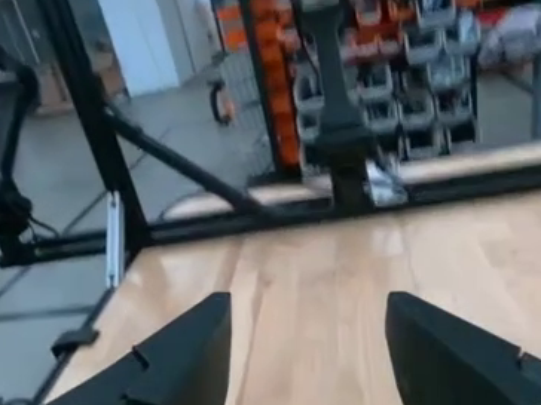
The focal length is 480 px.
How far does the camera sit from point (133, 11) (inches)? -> 206.3 inches
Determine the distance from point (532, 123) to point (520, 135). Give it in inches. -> 4.2 inches
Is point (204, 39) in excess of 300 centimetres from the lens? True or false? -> True
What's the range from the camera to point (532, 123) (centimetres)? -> 257.9 centimetres
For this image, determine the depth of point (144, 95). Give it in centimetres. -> 569.2 centimetres
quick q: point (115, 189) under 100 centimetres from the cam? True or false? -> True
